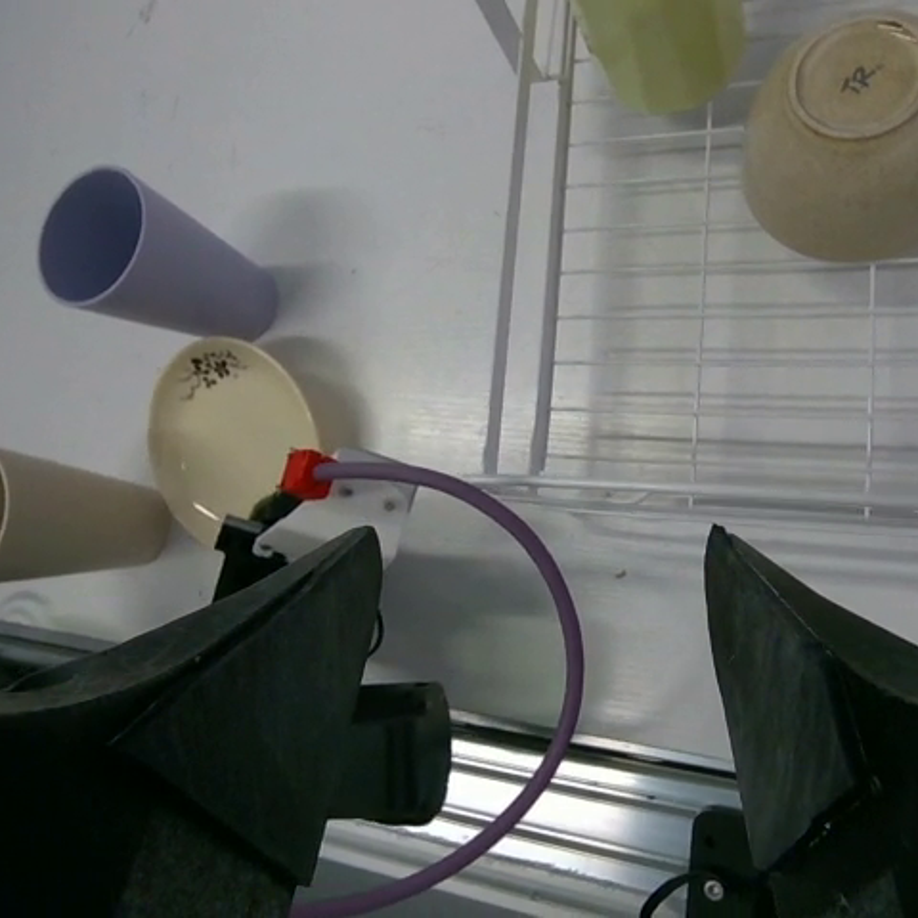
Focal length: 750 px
In the pointing direction, the distance still to close between the jaws and the dish rack near (723, 373) is 23.2 cm.
Counting only the direction the gripper points, the small bowl near (867, 115) is ahead of the jaw tips by 23.5 cm.
The lateral offset of the dish rack near (723, 373) from the gripper fingertips is 9.4 cm right.
Seen from the wrist camera, the small bowl near (867, 115) is offset from the fingertips by 13.2 cm right.
